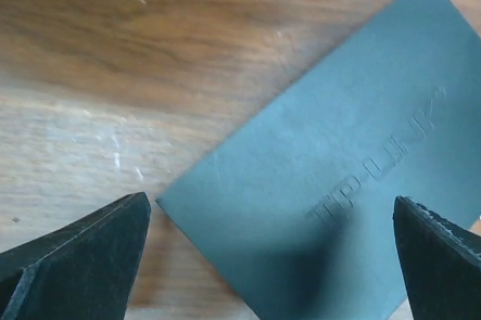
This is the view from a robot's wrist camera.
For alignment with the box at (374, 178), the direction of travel is right.
Measured from the camera, the box is 18 centimetres away.
